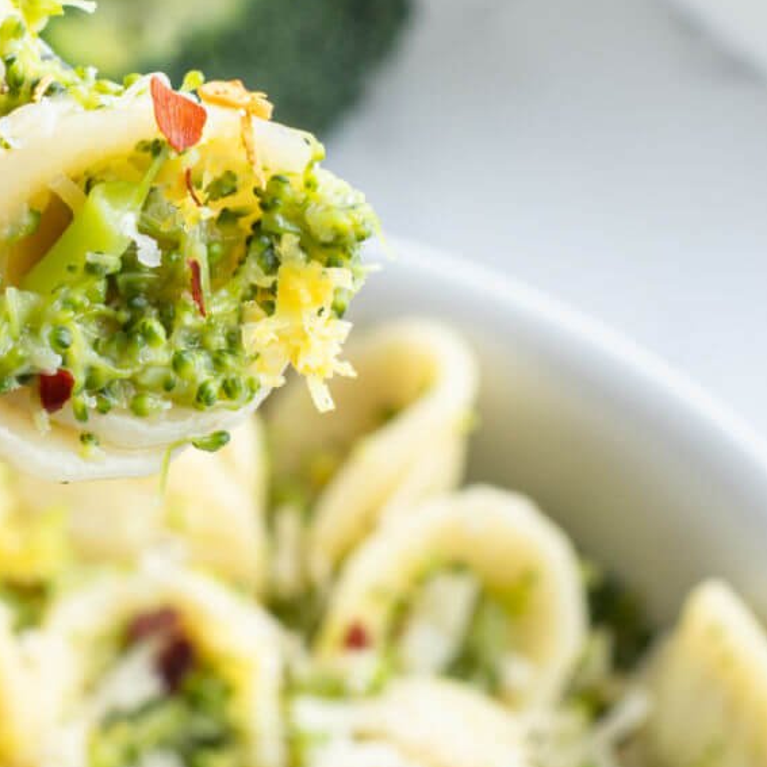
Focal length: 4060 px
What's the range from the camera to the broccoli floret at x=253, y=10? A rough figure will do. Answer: approx. 0.34 meters
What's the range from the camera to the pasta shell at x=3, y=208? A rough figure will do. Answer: approx. 0.22 meters
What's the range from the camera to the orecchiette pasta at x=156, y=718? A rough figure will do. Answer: approx. 0.28 meters
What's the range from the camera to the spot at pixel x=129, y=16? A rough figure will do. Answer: approx. 0.35 meters
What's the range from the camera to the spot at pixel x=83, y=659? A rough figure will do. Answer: approx. 0.29 meters
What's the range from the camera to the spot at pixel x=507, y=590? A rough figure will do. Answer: approx. 0.29 meters
